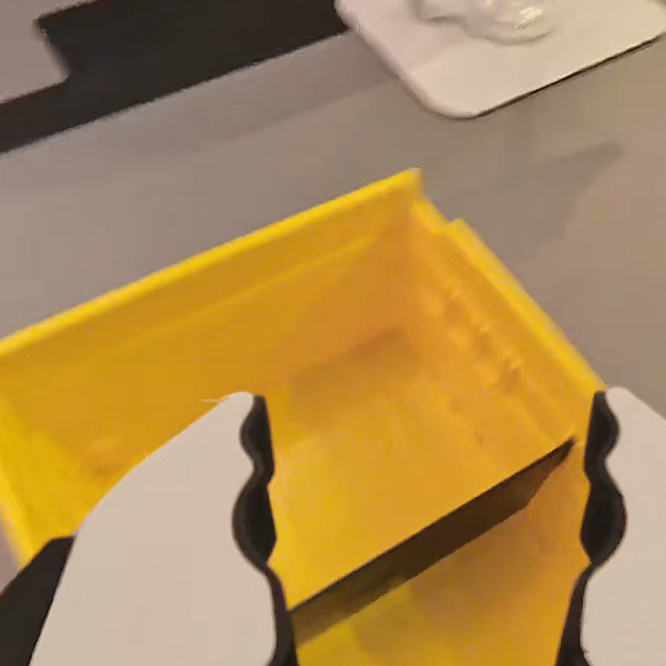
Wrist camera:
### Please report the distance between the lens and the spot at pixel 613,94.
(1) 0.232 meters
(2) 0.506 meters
(2) 0.506 meters

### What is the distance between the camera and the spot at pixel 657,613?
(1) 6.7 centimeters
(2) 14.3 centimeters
(1) 6.7 centimeters

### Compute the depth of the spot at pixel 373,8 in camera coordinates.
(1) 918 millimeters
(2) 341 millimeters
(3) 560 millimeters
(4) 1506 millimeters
(3) 560 millimeters

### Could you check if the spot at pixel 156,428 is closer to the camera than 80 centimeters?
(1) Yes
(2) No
(1) Yes

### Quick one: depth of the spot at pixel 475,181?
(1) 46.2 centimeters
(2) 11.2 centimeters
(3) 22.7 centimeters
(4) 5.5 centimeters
(1) 46.2 centimeters

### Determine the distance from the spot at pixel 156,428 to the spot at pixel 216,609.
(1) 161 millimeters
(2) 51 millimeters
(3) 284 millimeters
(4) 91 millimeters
(3) 284 millimeters

